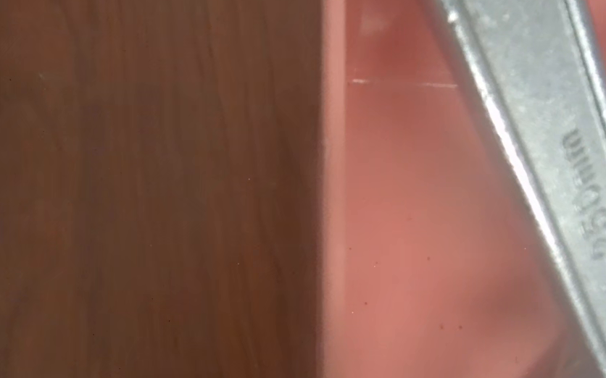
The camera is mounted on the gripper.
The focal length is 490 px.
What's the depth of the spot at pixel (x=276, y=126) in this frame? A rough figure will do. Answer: 16 cm
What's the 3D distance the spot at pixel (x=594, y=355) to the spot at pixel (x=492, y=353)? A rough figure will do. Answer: 5 cm
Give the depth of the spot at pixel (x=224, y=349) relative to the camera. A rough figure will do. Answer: 15 cm
